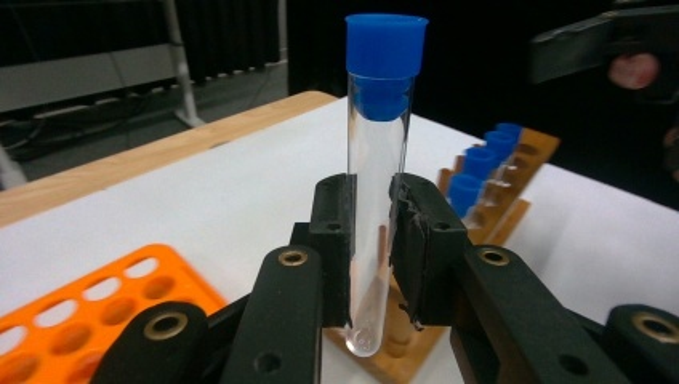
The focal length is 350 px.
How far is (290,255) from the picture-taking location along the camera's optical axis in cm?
7.3

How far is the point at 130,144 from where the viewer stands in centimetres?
159.1

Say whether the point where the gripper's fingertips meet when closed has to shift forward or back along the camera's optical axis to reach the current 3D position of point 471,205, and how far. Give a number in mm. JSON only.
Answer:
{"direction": "forward", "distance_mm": 64}

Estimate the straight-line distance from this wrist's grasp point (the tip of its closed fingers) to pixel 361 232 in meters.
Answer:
0.035

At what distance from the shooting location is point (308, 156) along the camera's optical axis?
1.390ft

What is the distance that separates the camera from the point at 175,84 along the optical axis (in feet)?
6.961

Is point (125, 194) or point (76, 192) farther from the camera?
point (76, 192)

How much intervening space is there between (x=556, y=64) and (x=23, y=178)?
1.726 meters

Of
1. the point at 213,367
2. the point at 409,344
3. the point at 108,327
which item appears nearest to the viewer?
the point at 213,367

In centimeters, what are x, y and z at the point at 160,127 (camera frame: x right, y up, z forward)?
(-90.1, 33.1, 174.7)

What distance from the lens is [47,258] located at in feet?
0.889

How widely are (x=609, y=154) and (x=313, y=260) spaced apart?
35.71 inches

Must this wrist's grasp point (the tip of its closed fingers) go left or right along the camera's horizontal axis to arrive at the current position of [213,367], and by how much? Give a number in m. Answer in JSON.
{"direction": "left", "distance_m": 0.033}

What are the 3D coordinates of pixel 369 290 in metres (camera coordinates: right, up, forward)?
(0.008, -0.025, 0.089)

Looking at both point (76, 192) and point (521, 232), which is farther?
point (76, 192)

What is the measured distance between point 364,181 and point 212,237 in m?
0.260

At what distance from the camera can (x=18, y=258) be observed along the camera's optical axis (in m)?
0.269

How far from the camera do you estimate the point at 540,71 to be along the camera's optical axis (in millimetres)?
197

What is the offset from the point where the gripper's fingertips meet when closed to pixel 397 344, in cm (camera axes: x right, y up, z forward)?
(2.5, -8.2, 9.0)

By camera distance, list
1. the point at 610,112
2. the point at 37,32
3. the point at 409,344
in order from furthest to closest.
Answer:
the point at 37,32, the point at 610,112, the point at 409,344

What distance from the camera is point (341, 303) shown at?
8.4cm

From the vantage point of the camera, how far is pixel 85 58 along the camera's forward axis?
4.516 feet

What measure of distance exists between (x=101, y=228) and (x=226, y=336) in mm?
299

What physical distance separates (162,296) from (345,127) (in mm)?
348

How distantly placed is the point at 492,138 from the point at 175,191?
296mm

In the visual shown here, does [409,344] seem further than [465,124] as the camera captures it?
No

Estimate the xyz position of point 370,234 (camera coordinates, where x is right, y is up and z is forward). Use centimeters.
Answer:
(0.7, -0.9, 7.9)
